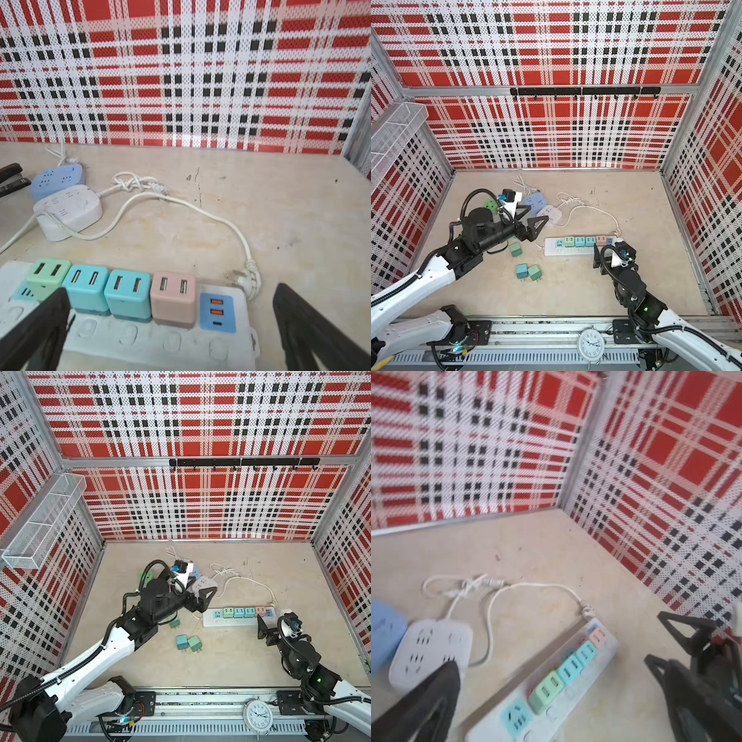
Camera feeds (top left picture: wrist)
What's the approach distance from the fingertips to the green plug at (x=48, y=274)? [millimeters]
82 millimeters
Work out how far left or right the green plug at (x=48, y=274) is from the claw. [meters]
left 0.116 meters
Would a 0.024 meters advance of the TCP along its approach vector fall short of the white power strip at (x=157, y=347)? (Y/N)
Y
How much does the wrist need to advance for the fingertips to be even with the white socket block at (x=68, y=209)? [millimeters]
238 millimeters
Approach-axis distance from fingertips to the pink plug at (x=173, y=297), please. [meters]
0.056 meters
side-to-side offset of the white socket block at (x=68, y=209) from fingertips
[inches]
left 6.6 inches
